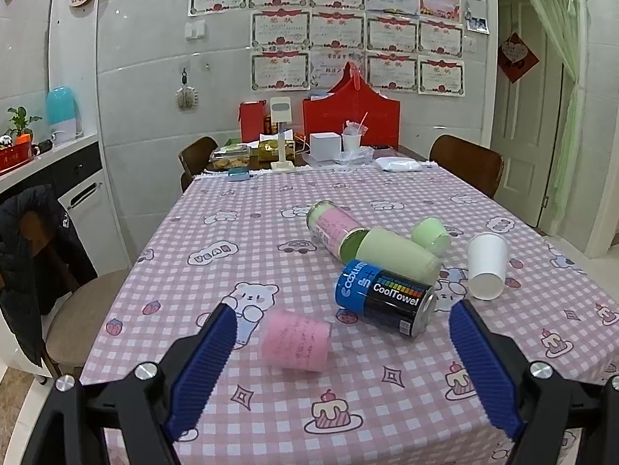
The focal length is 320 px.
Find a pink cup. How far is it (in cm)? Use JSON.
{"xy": [294, 342], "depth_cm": 28.8}
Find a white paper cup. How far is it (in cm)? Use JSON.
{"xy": [487, 252], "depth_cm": 42.4}
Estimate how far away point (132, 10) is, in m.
1.001
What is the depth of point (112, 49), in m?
1.056
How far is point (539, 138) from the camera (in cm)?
204.7
